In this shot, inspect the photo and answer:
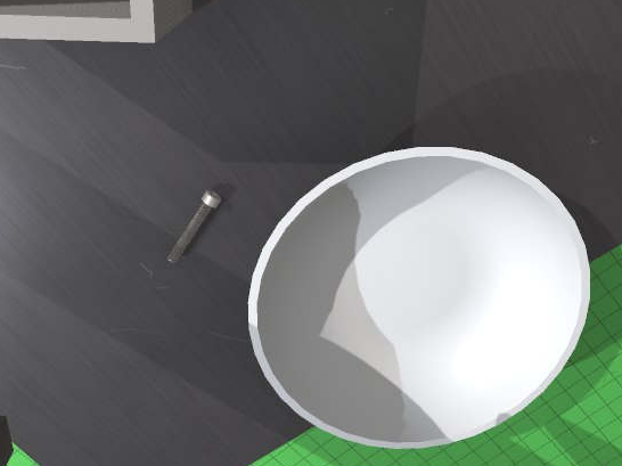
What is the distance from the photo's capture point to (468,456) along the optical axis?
0.300 m

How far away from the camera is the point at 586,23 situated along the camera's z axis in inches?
8.94

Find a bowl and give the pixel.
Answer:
(419, 297)

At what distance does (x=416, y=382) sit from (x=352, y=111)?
11.0 cm

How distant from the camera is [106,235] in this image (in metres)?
0.249

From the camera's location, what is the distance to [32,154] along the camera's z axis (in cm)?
23.5

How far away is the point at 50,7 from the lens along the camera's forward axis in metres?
0.167

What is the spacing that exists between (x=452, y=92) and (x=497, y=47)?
0.021m

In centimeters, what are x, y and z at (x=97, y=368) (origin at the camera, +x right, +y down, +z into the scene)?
(-8.7, 5.5, 27.1)

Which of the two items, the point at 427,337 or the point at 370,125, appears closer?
the point at 370,125

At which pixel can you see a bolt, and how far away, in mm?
(195, 223), 244 mm

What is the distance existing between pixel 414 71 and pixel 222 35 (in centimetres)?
6.6

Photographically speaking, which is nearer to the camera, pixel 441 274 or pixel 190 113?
pixel 190 113

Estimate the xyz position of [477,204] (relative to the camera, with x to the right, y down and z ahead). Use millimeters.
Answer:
(60, -10, 242)

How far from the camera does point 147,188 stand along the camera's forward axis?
242mm

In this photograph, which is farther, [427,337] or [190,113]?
[427,337]

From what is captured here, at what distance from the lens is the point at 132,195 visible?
243mm

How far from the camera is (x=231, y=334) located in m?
0.268

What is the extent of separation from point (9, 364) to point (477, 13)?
8.70 inches
